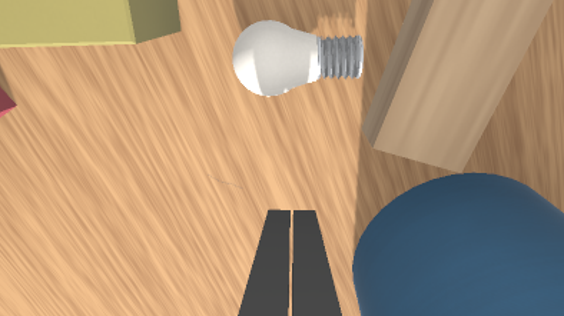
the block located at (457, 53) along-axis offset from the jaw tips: 0.015 meters.
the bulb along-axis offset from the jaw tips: 0.015 meters.
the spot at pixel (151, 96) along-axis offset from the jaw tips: 0.032 meters.
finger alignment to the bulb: Right 0.000 meters, then up 0.042 meters.
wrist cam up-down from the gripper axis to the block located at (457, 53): Up 0.043 meters.
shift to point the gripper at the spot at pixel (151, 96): Left 0.045 meters, then up 0.027 meters.
